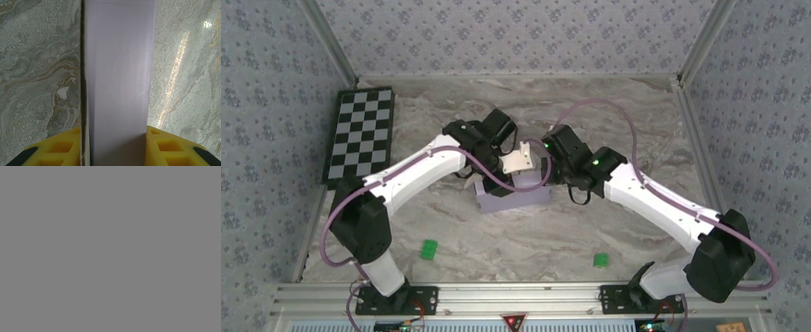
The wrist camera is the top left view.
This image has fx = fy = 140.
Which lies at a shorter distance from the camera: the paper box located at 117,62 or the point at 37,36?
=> the paper box located at 117,62
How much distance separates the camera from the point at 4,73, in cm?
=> 21.3 cm
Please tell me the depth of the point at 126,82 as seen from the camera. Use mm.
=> 70 mm
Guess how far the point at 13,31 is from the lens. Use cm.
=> 20.6 cm
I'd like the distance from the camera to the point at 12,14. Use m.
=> 0.203 m
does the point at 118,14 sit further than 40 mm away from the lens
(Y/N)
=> Y
